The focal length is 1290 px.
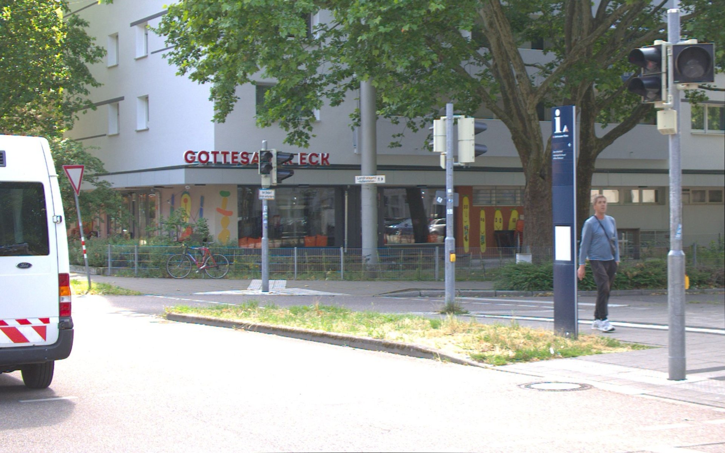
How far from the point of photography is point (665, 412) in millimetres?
10877

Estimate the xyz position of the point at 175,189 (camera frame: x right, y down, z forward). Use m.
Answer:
(-6.83, -1.18, 47.79)

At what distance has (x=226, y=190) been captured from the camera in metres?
43.8

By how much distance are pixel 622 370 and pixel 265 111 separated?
1266 inches

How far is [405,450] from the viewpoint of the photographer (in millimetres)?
9157

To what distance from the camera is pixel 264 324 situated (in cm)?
1869

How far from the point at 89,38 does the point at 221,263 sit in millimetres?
17455

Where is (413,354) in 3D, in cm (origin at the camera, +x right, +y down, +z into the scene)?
(62, 153, 1508)

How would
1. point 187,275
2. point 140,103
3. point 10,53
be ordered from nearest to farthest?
point 187,275
point 10,53
point 140,103

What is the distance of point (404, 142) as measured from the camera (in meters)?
40.2

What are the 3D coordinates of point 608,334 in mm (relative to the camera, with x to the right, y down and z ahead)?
(3119, 1406, 16230)

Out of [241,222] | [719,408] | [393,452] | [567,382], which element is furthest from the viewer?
[241,222]

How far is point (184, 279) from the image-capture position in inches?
1307

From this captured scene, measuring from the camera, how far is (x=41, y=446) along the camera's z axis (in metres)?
9.18

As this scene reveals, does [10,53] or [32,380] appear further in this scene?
[10,53]

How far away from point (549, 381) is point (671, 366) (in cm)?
157

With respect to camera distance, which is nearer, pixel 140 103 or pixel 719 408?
pixel 719 408

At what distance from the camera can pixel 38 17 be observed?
161ft

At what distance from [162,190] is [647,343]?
35.8 metres

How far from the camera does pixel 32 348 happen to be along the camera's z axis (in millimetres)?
10632

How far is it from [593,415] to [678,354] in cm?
426

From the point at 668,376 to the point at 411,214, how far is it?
39.7 meters

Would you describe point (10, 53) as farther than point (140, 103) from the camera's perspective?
No
